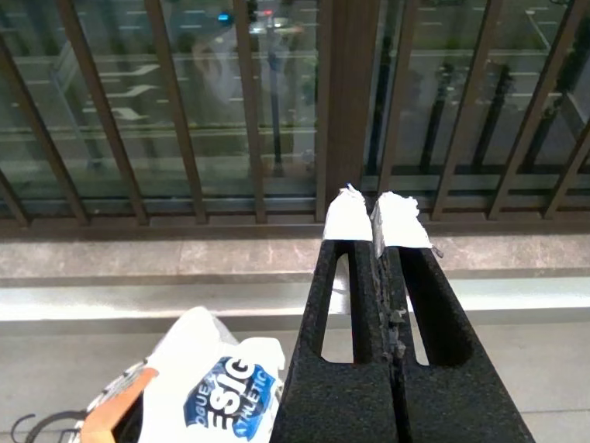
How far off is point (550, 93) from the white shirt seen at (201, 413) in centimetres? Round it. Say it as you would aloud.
seventy-seven centimetres

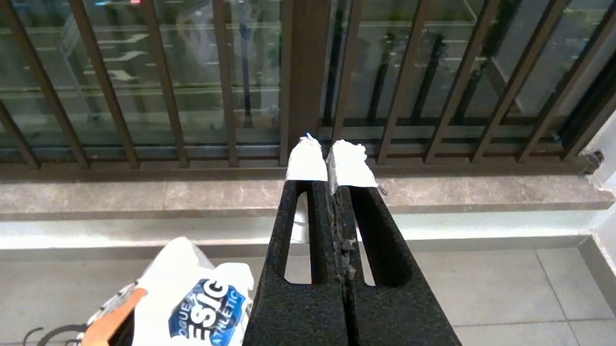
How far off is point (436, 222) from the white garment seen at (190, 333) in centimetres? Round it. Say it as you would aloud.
seventy-four centimetres

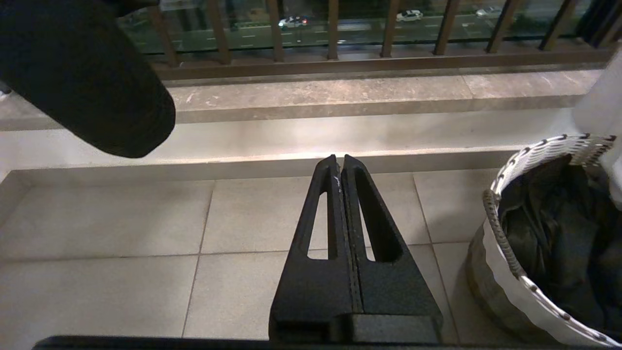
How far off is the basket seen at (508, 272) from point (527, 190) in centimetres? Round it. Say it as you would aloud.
seventeen centimetres

